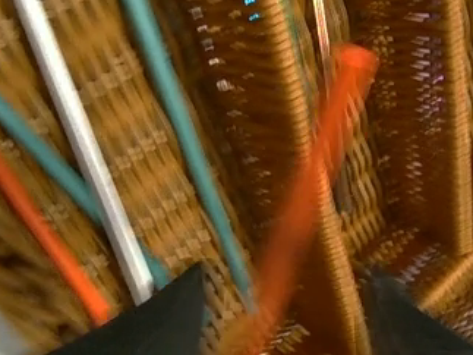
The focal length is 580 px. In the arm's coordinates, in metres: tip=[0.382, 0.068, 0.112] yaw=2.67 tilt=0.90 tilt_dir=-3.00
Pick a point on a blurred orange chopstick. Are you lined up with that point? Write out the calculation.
Blurred orange chopstick: pixel (305, 188)
Where the gripper would land if it went straight down: (120, 187)
Gap right in the picture ≈ 0.053 m
Gap up in the picture ≈ -0.004 m
Picture right, in the arm's axes = (cos(yaw), sin(yaw)) = (cos(2.67), sin(2.67)) = (-0.891, 0.454)
Picture up, in the arm's axes = (-sin(yaw), cos(yaw)) = (-0.454, -0.891)
Move = gap right × picture right + gap up × picture up = 0.053 × (-0.891, 0.454) + (-0.004) × (-0.454, -0.891) = (-0.045, 0.028) m
Goal = tip + move = (0.382, 0.068) + (-0.045, 0.028) = (0.337, 0.096) m
Length of the move = √((-0.045)² + 0.028²) = 0.053 m
Lined up (within 0.02 m)? 0.053 ≥ 0.02, so no
